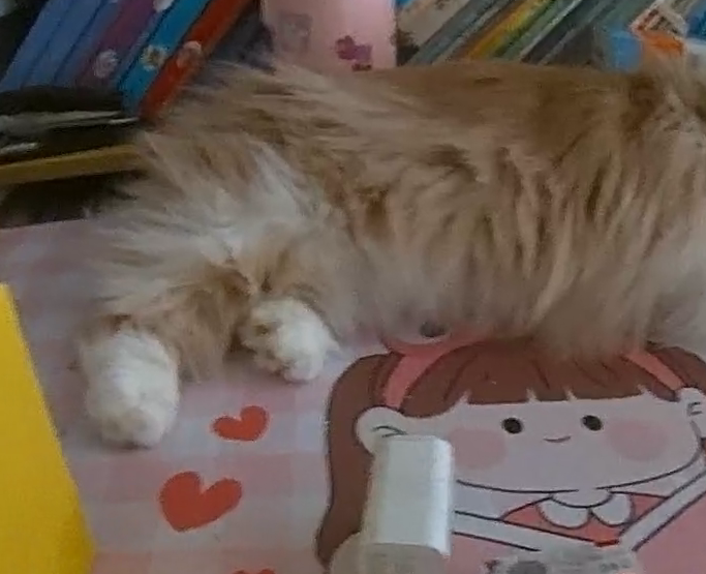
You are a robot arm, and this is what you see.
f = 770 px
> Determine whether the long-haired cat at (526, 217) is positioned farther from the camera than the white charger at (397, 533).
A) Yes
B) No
A) Yes
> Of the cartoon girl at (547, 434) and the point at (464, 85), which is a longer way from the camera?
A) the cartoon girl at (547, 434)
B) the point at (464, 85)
B) the point at (464, 85)
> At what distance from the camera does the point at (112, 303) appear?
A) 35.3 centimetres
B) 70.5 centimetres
A) 35.3 centimetres
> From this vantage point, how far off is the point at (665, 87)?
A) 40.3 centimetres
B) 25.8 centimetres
A) 40.3 centimetres
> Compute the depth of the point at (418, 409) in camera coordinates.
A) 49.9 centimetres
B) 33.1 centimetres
B) 33.1 centimetres
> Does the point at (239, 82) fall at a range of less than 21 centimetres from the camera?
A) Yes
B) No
B) No
